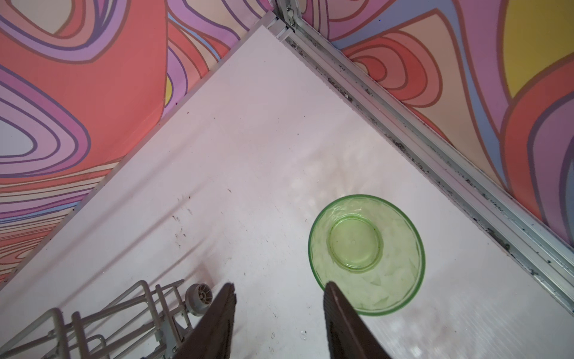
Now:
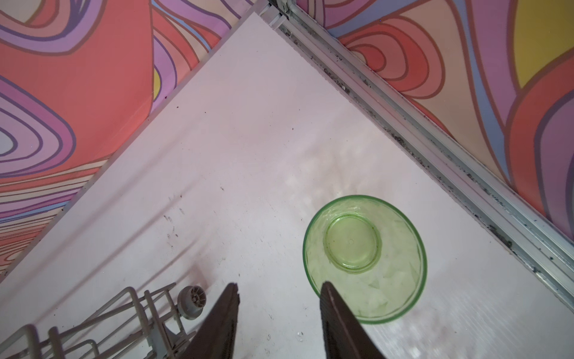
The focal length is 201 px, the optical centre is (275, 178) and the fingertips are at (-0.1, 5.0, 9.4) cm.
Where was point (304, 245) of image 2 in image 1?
[309, 243]
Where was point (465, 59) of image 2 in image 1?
[460, 70]
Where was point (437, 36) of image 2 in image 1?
[434, 50]
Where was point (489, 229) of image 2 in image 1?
[487, 232]
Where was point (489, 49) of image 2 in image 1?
[482, 62]
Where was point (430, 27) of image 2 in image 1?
[428, 42]
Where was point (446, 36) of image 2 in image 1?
[442, 50]
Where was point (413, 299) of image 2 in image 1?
[412, 292]
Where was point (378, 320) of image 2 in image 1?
[379, 312]
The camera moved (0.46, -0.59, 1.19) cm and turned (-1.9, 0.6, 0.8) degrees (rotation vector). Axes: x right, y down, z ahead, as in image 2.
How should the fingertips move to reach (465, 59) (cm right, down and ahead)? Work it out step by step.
In image 1: (460, 70)
Lens distortion: small
Without the rotation = (460, 70) rotated by (1.9, -0.6, -0.8) degrees = (458, 60)
Disparity in x = 458 - 465 = -7 px, too small to triangulate
Estimated depth: about 18.0 cm
Right of the camera: about 17.1 cm
Down from the camera: about -10.1 cm
From the fingertips = (right, down, depth) - fingertips = (17.1, -10.1, 18.0) - (-0.1, 5.0, 9.4) = (17.2, -15.1, 8.6) cm
Between the fingers? no
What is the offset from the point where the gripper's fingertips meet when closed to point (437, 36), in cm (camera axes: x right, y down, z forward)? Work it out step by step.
In image 1: (434, 50)
Lens distortion: small
Without the rotation = (434, 50) rotated by (1.9, -0.6, -0.8) degrees = (432, 39)
Disparity in x = 432 - 437 = -5 px, too small to triangulate
Estimated depth: about 18.7 cm
Right of the camera: about 15.2 cm
Down from the camera: about -12.4 cm
From the fingertips = (right, down, depth) - fingertips = (15.2, -12.4, 18.7) - (-0.1, 5.0, 9.4) = (15.3, -17.4, 9.3) cm
Between the fingers? no
